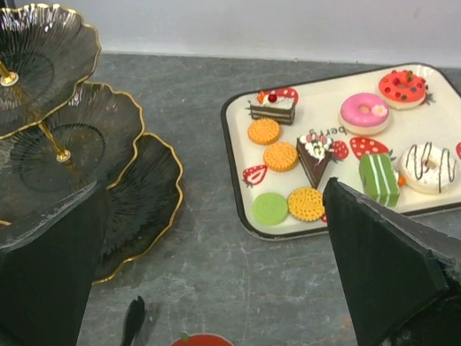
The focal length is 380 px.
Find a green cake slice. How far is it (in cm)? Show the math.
Pixel: (377, 171)
Edges: (362, 184), (395, 177)
Apparent span = √((395 − 362)² + (184 − 177)²) = 34 px
True span ≈ 3.9 cm
Depth = focal length × true span ÷ apparent span = 380 × 3.9 ÷ 34 = 43.6 cm
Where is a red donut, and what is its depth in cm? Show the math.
Pixel: (402, 88)
Edges: (378, 90), (426, 90)
Apparent span = 426 − 378 = 48 px
True span ≈ 6.7 cm
Depth = focal length × true span ÷ apparent span = 380 × 6.7 ÷ 48 = 53.0 cm
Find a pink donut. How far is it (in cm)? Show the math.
Pixel: (363, 114)
Edges: (339, 114), (388, 114)
Apparent span = 388 − 339 = 49 px
True span ≈ 6.5 cm
Depth = focal length × true span ÷ apparent span = 380 × 6.5 ÷ 49 = 50.4 cm
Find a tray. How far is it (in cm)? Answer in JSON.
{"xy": [441, 122], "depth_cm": 54.3}
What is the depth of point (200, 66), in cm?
71.3
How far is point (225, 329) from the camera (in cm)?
40.4
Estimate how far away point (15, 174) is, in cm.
42.1
